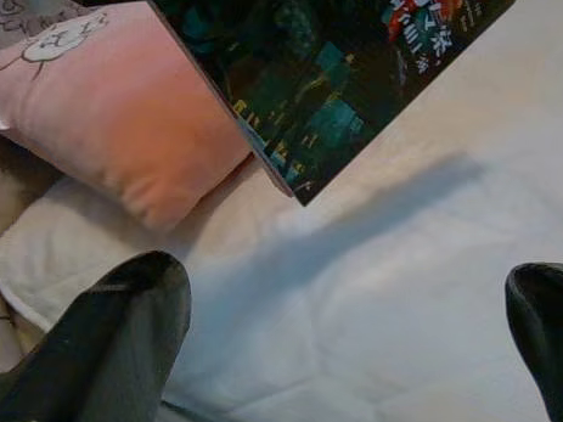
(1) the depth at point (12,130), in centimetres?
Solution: It's about 41.8 centimetres away.
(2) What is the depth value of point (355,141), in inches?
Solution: 12.1 inches, roughly.
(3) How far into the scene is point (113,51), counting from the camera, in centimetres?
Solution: It's 38.6 centimetres away.
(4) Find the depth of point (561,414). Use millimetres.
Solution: 81 millimetres from the camera.
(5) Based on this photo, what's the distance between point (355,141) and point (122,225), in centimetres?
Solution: Roughly 20.4 centimetres in a straight line.
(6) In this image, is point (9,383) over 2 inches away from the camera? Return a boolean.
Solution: true
